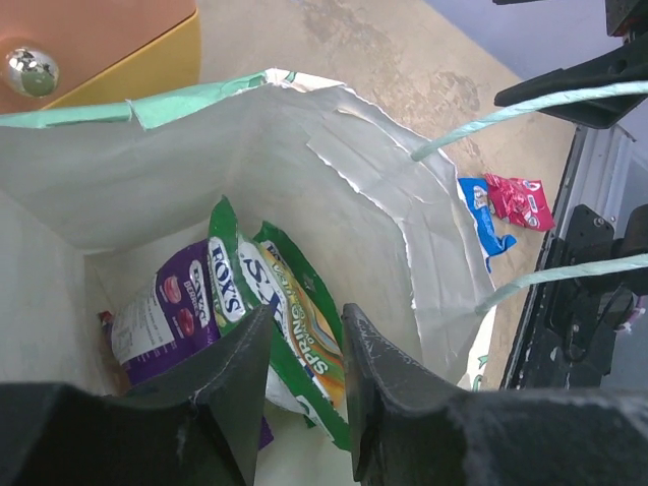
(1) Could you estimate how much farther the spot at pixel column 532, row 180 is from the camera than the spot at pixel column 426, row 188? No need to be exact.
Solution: 38 cm.
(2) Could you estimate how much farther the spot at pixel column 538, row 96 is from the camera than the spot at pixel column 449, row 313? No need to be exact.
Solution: 9 cm.
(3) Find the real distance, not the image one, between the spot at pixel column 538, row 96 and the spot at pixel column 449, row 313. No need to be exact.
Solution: 19 cm.
